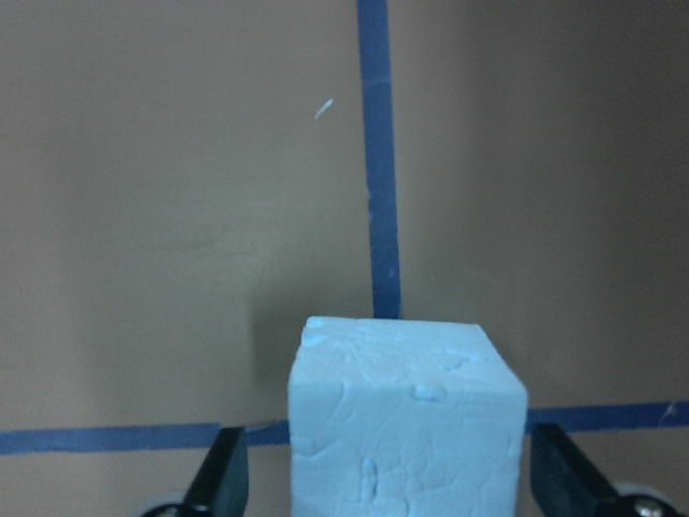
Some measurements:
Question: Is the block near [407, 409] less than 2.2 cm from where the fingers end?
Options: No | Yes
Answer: No

